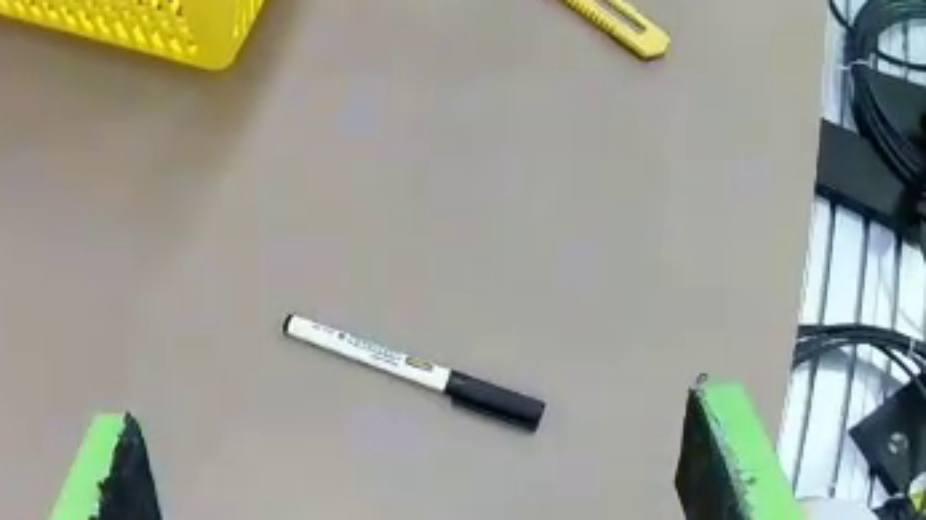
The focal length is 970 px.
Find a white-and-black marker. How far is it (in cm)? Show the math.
Pixel: (468, 390)
Endpoints: (283, 326), (539, 417)
Apparent size = sqrt((539 - 283)**2 + (417 - 326)**2) = 272 px
Physical size ~ 13.6 cm
Distance = focal length * physical size / apparent size = 970 * 13.6 / 272 = 48.5 cm
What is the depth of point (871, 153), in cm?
69.5
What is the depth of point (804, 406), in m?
0.602
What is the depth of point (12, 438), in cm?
45.0
